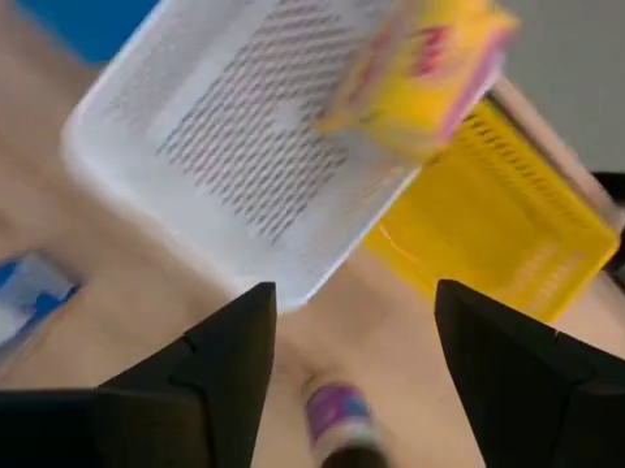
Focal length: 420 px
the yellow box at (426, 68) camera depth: 172 mm
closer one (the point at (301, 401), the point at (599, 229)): the point at (599, 229)
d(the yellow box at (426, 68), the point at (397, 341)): 221 mm
